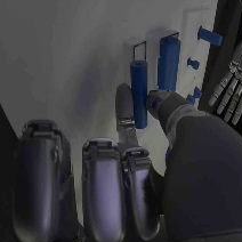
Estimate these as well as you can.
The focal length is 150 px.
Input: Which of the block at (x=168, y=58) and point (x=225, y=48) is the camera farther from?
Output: It's point (x=225, y=48).
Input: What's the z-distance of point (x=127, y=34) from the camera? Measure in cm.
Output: Its depth is about 14.6 cm.
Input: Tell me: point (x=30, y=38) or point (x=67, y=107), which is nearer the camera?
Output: Point (x=30, y=38) sits closer.
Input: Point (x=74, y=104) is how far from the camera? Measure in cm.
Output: It's about 13.6 cm away.
